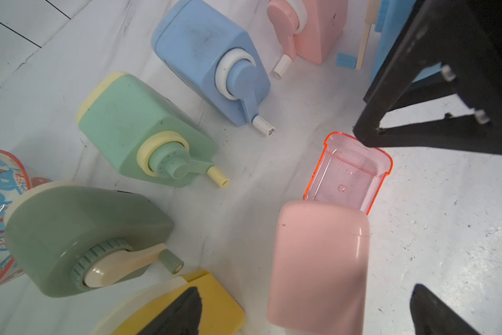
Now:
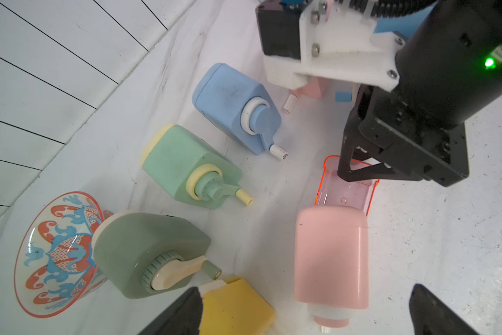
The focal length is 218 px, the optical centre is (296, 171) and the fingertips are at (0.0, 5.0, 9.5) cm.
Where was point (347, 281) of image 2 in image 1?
[339, 305]
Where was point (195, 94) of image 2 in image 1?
[155, 35]
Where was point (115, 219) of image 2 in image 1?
[36, 193]
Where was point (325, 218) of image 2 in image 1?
[315, 219]
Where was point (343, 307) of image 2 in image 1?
out of view
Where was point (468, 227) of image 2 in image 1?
[478, 236]
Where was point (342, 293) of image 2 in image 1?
[330, 319]
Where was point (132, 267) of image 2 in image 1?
[56, 257]
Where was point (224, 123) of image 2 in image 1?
[192, 79]
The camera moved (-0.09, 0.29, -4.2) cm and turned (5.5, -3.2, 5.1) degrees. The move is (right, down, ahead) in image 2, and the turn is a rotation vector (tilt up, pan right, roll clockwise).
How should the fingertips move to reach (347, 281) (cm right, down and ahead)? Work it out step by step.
In image 1: (339, 305)
Lens distortion: small
Without the rotation = (339, 305) rotated by (-5.5, 3.2, -5.1) degrees = (369, 333)
Shift in y = 333 - 281 = 52 px
Pixels from centre = 333 - 171 = 162 px
Depth = (focal length * move down - pixels from centre * move ahead) / shift = (218 * 0.29 - 162 * (-4.2)) / 52 = (63.22 - (-680.4)) / 52 = 743.62 / 52 = 14.3 cm
Right of the camera ~ 3.3 cm
Down from the camera ~ 6.8 cm
From the fingertips = (right, down, depth) - fingertips = (3.3, 6.8, 14.3) - (0.0, 5.0, 9.5) = (3.3, 1.8, 4.8) cm
Would closing now pinch that exact spot? no
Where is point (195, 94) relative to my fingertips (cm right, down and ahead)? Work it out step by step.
In image 1: (155, 35)
Lens distortion: small
Without the rotation = (155, 35) rotated by (-5.5, 3.2, -5.1) degrees = (168, 78)
Shift in x = 168 - 195 = -27 px
Pixels from centre = 168 - 296 = -128 px
Depth = (focal length * move right - pixels from centre * move ahead) / shift = (218 * (-0.09) - (-128) * (-4.2)) / (-27) = (-19.62 - 537.6) / (-27) = -557.22 / (-27) = 20.6 cm
Right of the camera ~ -9.7 cm
Down from the camera ~ -6.8 cm
From the fingertips = (right, down, depth) - fingertips = (-9.7, -6.8, 20.6) - (0.0, 5.0, 9.5) = (-9.7, -11.8, 11.1) cm
Would closing now pinch that exact spot? no
